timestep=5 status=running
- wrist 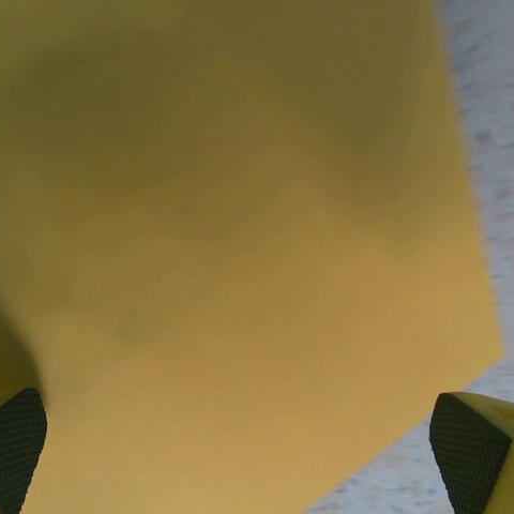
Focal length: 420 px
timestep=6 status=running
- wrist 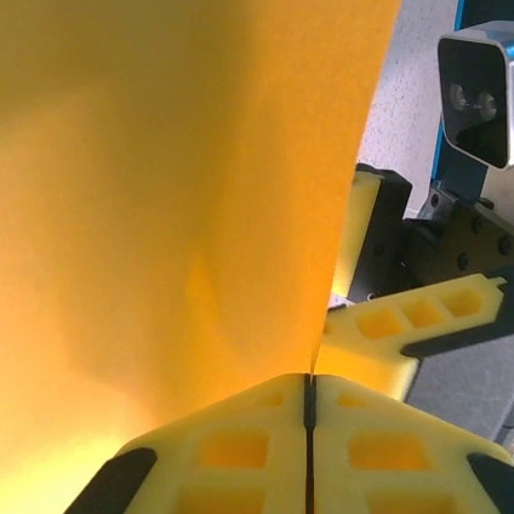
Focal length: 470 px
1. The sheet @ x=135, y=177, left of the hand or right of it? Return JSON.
{"value": "left"}
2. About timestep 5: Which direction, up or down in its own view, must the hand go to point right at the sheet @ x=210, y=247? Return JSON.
{"value": "up"}
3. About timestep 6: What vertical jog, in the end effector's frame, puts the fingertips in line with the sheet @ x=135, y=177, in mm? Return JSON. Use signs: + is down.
{"down_mm": -26}
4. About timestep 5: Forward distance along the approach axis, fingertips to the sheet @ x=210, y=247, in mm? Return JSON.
{"value_mm": 23}
